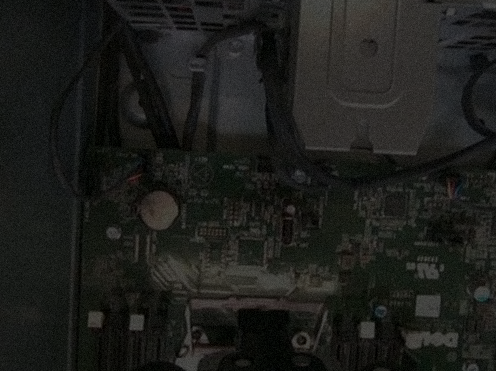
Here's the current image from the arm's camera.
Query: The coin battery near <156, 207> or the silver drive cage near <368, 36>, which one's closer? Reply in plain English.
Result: The silver drive cage, I think.
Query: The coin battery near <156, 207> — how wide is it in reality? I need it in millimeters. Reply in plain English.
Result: About 21 millimeters.
